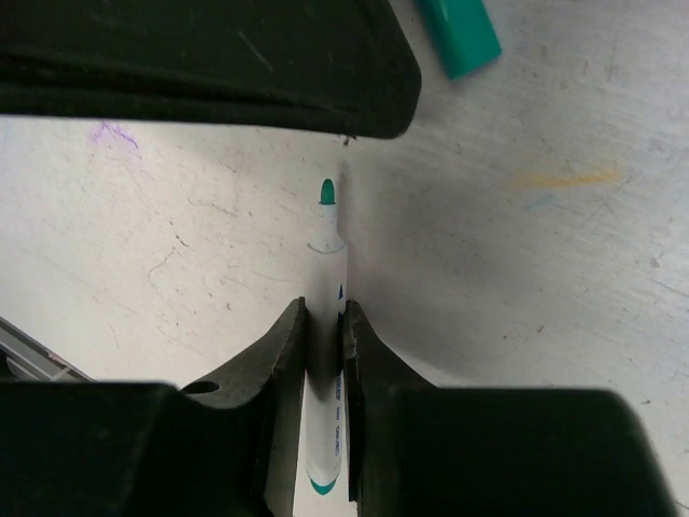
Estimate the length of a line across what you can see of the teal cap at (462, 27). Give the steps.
Physical span ~ 1.2 cm
Edge pixels: (432, 41), (488, 17)
Apparent span = sqrt((488 - 432)**2 + (41 - 17)**2) = 61 px
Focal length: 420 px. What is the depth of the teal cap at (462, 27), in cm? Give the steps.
Depth = focal length * physical span / apparent span = 420 * 1.2 / 61 = 8.3 cm
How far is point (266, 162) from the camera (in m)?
0.137
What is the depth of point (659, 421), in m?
0.119
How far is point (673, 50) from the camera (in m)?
0.082
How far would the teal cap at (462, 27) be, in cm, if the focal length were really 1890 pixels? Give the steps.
Depth = focal length * physical span / apparent span = 1890 * 1.2 / 61 = 37.2 cm
